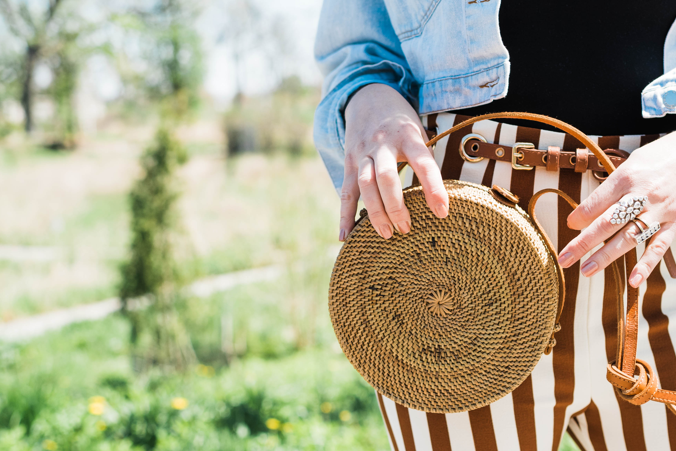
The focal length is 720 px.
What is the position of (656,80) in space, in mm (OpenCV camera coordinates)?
(412, -189, 901)

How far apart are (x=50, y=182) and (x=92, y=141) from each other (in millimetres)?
8077

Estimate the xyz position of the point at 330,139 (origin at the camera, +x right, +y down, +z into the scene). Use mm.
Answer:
(-9, -129, 1107)

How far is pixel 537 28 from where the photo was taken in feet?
3.14

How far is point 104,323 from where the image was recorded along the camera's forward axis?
24.3 ft

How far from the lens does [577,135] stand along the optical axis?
2.87 ft

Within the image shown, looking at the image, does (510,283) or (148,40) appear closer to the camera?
(510,283)

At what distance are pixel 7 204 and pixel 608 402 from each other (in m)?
17.4

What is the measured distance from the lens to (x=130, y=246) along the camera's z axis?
563cm

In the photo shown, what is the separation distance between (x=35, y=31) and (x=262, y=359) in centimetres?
2241

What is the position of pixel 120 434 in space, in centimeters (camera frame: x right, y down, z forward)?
(-101, 98, 343)

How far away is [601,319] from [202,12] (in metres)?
19.7

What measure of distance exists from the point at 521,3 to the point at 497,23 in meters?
0.04

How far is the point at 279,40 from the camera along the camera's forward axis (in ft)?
48.4

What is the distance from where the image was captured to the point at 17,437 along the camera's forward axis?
10.7 feet

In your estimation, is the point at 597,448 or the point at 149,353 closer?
the point at 597,448

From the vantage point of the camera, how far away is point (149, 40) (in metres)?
25.1

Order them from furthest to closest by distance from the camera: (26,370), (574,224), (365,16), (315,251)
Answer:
1. (315,251)
2. (26,370)
3. (365,16)
4. (574,224)

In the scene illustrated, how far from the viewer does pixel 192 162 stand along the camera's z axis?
22.3 meters

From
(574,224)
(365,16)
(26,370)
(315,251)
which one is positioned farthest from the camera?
(315,251)

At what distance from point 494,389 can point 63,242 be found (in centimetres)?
1264

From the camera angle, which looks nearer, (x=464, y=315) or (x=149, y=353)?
(x=464, y=315)

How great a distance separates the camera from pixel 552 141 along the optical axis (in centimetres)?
93
